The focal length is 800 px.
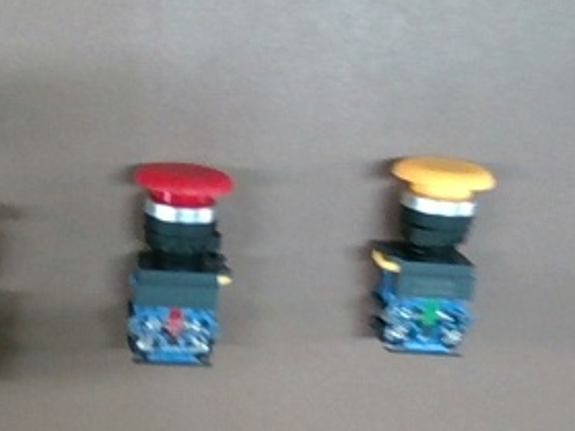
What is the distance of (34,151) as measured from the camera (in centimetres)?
32.0

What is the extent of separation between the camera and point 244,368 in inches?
13.84

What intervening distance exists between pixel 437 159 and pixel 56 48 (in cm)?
16.1

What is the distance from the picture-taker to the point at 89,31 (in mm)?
314

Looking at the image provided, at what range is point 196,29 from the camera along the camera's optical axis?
320 mm

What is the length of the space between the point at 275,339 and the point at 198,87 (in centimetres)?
11.3

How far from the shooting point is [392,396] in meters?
0.365

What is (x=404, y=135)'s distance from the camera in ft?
1.122

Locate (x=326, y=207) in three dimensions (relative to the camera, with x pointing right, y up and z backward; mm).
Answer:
(16, 3, -343)

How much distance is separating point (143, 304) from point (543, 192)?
0.587 feet

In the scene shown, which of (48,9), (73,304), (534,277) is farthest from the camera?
(534,277)

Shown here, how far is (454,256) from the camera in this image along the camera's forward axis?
334 mm

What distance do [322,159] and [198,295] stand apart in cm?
7.8

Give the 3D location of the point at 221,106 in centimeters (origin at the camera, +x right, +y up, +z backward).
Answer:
(-2.7, 4.4, -32.8)

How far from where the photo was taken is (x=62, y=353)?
33.8 cm

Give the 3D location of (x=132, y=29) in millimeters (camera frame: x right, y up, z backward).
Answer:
(-61, 73, -316)

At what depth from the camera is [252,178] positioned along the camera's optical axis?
13.21 inches

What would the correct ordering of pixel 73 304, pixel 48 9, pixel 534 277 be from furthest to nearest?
pixel 534 277 > pixel 73 304 > pixel 48 9

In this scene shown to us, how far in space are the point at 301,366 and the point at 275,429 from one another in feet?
0.109

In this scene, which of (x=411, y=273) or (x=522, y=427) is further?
(x=522, y=427)

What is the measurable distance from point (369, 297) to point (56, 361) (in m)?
0.140

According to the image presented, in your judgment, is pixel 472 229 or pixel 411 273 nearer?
pixel 411 273

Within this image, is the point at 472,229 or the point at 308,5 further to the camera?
the point at 472,229
